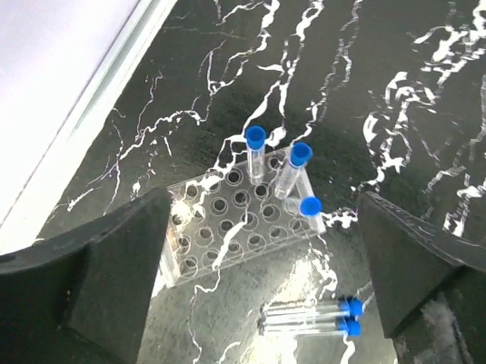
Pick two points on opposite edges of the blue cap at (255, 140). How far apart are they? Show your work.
Real size ≈ 1.6 cm
Opposite edges: (255, 125), (255, 150)
Apparent size = 150 - 125 = 25 px
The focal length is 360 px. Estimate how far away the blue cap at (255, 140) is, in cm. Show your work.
Depth = focal length * real size / apparent size = 360 * 1.6 / 25 = 23.0 cm
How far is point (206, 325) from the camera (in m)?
0.304
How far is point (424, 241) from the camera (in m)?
0.093
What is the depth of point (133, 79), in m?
0.317
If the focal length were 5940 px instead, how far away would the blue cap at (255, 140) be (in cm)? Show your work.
Depth = focal length * real size / apparent size = 5940 * 1.6 / 25 = 380.2 cm
